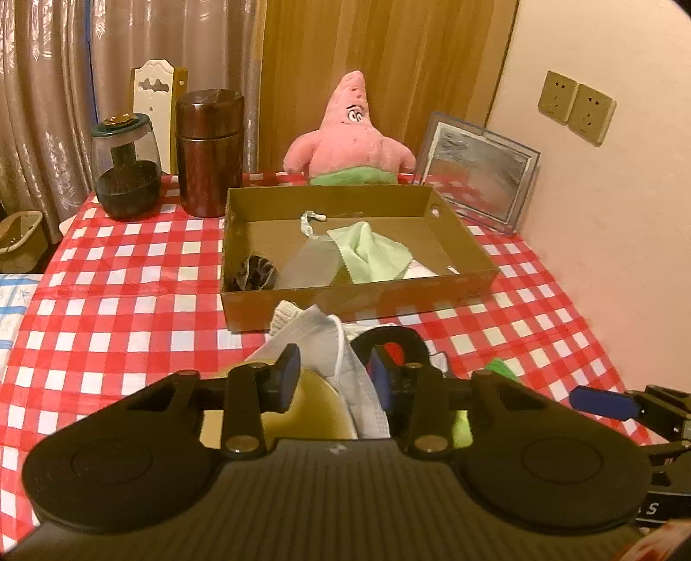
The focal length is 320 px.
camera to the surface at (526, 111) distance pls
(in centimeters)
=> 51.3cm
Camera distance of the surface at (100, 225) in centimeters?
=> 43.8cm
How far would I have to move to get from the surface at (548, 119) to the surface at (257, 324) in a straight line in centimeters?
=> 60.8cm
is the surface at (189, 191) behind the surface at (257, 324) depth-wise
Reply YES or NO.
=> YES
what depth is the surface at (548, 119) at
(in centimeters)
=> 46.1cm
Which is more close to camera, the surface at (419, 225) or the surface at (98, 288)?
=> the surface at (98, 288)
